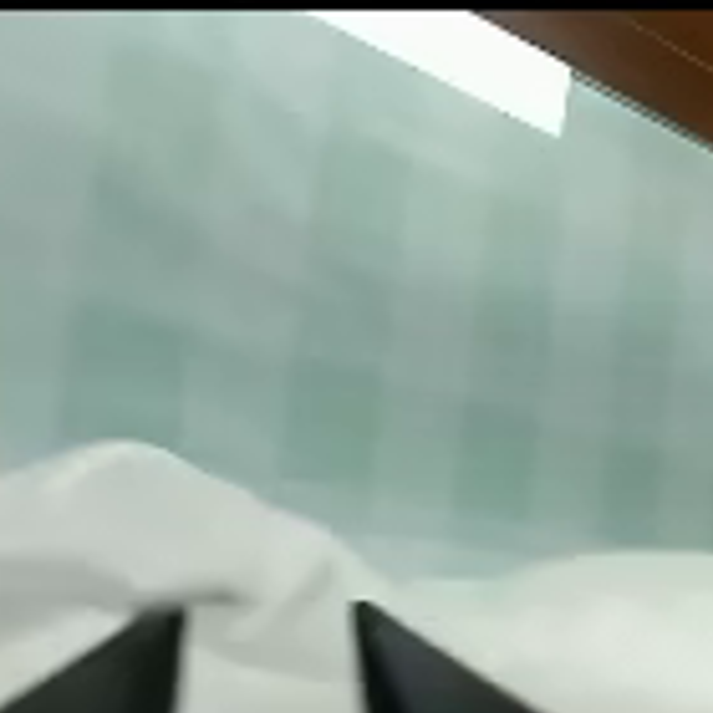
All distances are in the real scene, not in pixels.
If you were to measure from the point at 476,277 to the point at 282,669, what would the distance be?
0.16m

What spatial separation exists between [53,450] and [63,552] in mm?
29

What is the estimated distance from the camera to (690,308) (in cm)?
52.7

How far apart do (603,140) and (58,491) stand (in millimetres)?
275

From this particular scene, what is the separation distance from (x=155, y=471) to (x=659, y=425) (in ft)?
0.77

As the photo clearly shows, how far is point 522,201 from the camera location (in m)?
0.47

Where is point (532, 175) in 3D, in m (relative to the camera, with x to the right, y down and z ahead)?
(0.066, -0.068, 0.474)

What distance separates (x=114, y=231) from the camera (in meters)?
0.36

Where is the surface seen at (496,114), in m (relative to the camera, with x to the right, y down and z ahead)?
(0.052, -0.089, 0.466)

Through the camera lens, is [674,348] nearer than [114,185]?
No

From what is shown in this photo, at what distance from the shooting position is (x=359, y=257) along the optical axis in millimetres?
416

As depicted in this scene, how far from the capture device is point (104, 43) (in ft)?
1.20

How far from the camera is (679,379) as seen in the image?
0.52 meters

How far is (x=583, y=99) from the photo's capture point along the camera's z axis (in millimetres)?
498

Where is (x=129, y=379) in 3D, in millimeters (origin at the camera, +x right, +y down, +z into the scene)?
(-66, 7, 357)

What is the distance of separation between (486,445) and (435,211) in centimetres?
8.6

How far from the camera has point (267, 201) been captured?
395 mm

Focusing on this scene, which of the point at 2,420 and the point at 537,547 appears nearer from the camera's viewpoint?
the point at 2,420

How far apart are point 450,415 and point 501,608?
0.07 metres

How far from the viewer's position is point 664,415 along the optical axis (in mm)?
509

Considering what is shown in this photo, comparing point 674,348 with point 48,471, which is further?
point 674,348
